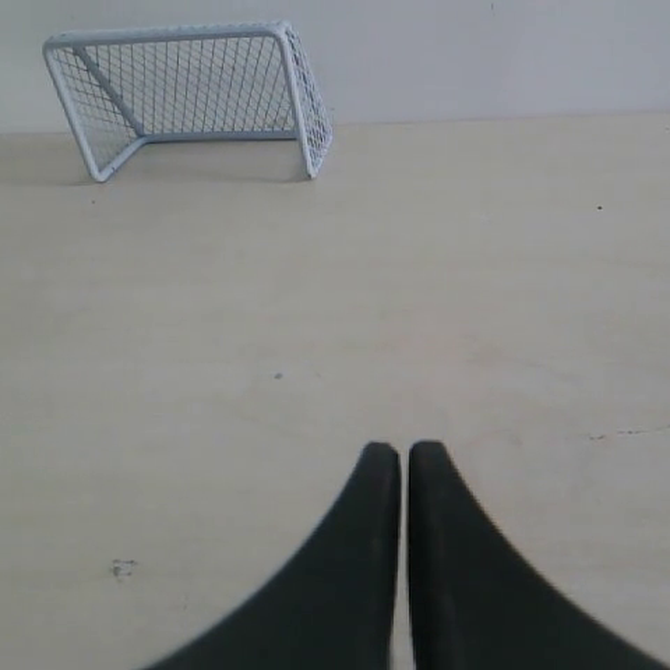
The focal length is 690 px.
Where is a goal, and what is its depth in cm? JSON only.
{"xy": [191, 91], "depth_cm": 65.7}
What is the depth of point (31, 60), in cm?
69.2
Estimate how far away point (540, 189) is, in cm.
54.5
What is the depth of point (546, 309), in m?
0.422
